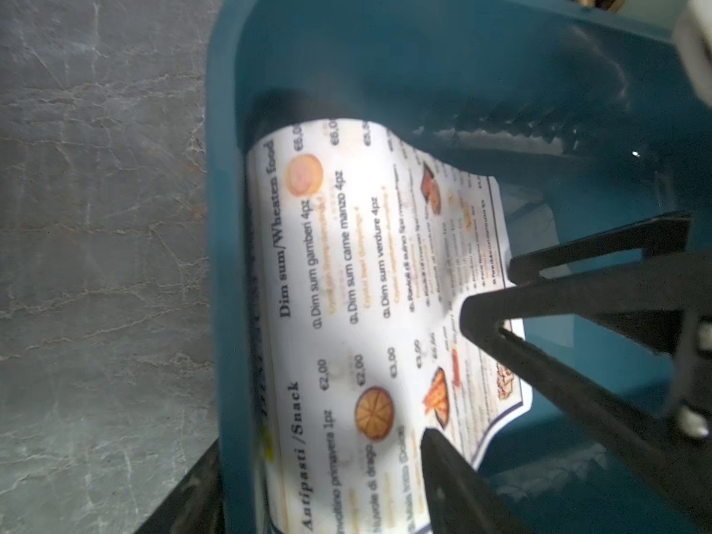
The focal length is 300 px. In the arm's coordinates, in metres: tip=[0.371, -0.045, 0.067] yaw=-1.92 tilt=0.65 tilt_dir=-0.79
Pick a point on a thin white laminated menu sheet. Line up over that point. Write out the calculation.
Thin white laminated menu sheet: pixel (378, 232)
Spot straight below the gripper: (330, 438)
Gap right in the picture ≈ 0.017 m
Gap up in the picture ≈ 0.064 m
Picture right, in the arm's axes = (cos(yaw), sin(yaw)) = (cos(-1.92), sin(-1.92)) = (-0.342, -0.940)
Picture up, in the arm's axes = (-sin(yaw), cos(yaw)) = (0.940, -0.342)
Move = gap right × picture right + gap up × picture up = 0.017 × (-0.342, -0.940) + 0.064 × (0.940, -0.342) = (0.054, -0.038) m
Target = tip + move = (0.371, -0.045) + (0.054, -0.038) = (0.425, -0.083) m
Length of the move = √(0.054² + (-0.038)²) = 0.066 m
Lined up before moving (within 0.02 m)? 0.066 ≥ 0.02, so no
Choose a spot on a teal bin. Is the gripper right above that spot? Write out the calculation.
Teal bin: pixel (544, 93)
Spot straight below the gripper: (330, 438)
Gap right in the picture ≈ 0.124 m
Gap up in the picture ≈ 0.145 m
Picture right, in the arm's axes = (cos(yaw), sin(yaw)) = (cos(-1.92), sin(-1.92)) = (-0.342, -0.940)
Picture up, in the arm's axes = (-sin(yaw), cos(yaw)) = (0.940, -0.342)
Move = gap right × picture right + gap up × picture up = 0.124 × (-0.342, -0.940) + 0.145 × (0.940, -0.342) = (0.094, -0.166) m
Target = tip + move = (0.371, -0.045) + (0.094, -0.166) = (0.465, -0.211) m
Length of the move = √(0.094² + (-0.166)²) = 0.191 m
Lined up (within 0.02 m)? 0.191 ≥ 0.02, so no
